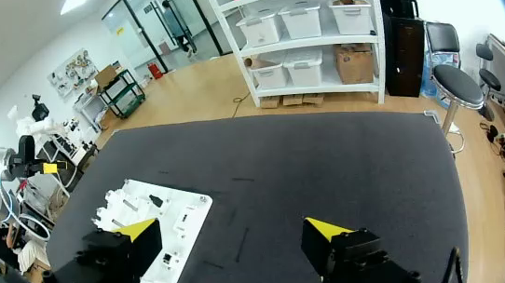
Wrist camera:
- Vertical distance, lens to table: 282 millimeters
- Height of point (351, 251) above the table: 195 millimeters
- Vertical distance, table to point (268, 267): 0 millimeters
